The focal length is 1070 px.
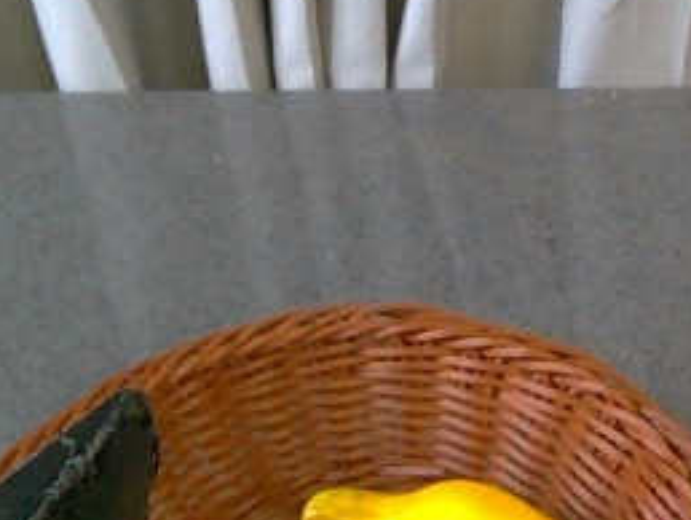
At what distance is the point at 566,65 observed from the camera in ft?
2.04

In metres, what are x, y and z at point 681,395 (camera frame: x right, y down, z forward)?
(0.135, 0.055, 0.418)

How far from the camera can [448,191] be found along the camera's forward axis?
0.56 m

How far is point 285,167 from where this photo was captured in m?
0.59

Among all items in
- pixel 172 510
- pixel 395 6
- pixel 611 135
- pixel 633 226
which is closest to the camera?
pixel 172 510

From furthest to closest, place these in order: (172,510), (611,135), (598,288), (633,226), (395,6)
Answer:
(395,6) → (611,135) → (633,226) → (598,288) → (172,510)

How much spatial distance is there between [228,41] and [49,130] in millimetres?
116

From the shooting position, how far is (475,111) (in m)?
0.62

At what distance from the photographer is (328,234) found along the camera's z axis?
0.54 metres

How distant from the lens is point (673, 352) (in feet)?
1.44

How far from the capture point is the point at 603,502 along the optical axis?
0.34 meters

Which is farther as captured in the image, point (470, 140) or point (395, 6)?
point (395, 6)

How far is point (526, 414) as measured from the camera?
35.5cm

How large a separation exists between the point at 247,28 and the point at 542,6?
0.18m

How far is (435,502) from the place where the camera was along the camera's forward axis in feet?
1.10

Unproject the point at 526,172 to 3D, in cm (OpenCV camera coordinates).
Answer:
(9.7, -4.7, 56.4)

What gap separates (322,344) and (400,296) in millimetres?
121

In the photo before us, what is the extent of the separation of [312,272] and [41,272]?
0.428 feet

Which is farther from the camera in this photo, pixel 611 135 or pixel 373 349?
pixel 611 135

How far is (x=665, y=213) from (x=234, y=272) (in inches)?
8.39

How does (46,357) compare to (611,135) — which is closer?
(46,357)

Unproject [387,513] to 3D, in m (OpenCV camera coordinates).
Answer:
(0.014, 0.079, 0.342)

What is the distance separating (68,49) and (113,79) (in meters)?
0.03
